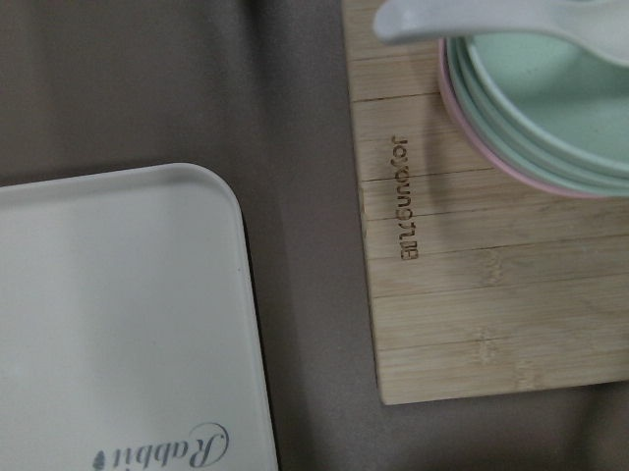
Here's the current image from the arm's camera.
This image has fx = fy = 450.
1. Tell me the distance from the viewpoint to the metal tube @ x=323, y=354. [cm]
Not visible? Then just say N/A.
N/A
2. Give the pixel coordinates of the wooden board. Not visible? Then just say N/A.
x=482, y=285
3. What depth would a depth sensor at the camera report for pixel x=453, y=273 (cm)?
25.9
